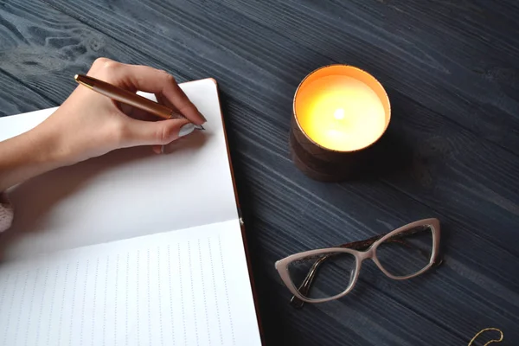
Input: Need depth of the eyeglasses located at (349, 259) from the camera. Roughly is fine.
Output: It's roughly 66 centimeters from the lens.
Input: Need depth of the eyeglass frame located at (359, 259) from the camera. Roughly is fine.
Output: It's roughly 65 centimeters from the lens.
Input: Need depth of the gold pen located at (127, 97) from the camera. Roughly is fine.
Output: It's roughly 60 centimeters from the lens.
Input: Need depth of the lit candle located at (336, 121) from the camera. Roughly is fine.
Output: It's roughly 63 centimeters from the lens.
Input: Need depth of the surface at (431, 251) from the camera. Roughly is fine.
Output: It's roughly 66 centimeters from the lens.
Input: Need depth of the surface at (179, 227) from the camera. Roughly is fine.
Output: It's roughly 64 centimeters from the lens.
